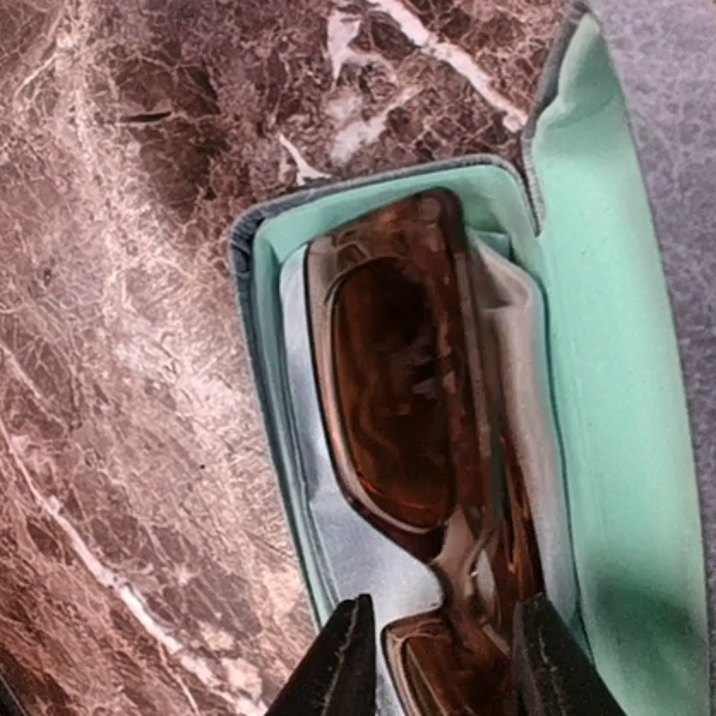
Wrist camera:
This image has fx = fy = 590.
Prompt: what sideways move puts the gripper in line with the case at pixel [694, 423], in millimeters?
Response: Looks like 24 millimeters right.

